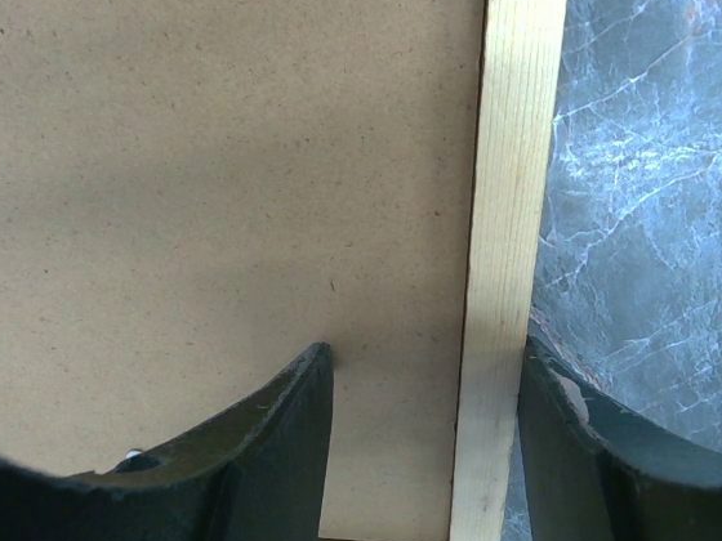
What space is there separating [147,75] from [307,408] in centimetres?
8.4

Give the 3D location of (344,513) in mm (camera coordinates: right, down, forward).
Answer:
(-5, 76, 175)

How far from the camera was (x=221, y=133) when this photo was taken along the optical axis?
0.448ft

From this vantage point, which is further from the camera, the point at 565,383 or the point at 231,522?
the point at 565,383

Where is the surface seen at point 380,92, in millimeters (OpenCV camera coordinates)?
(5, -41, 128)

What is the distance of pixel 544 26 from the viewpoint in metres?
0.110

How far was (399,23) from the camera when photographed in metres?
0.121

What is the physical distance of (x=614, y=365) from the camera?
0.490 ft

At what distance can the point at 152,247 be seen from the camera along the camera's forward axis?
0.494 feet

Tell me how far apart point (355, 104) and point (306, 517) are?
88 mm

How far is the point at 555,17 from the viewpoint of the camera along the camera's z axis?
10.9 centimetres

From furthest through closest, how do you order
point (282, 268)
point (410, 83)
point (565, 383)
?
point (282, 268) → point (410, 83) → point (565, 383)

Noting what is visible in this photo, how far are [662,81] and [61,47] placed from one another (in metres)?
0.135

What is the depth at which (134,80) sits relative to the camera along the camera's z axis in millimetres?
135

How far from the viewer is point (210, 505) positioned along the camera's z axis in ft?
0.204

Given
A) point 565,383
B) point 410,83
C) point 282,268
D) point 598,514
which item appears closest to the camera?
point 598,514

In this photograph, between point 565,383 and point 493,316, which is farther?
point 493,316

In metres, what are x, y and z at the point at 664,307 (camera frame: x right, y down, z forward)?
(0.081, 0.010, 0.140)

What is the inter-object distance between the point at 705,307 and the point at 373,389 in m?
0.093

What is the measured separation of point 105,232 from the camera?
151 millimetres

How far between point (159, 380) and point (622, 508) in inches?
5.45

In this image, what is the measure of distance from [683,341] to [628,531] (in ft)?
0.348

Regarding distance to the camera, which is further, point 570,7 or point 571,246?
point 571,246
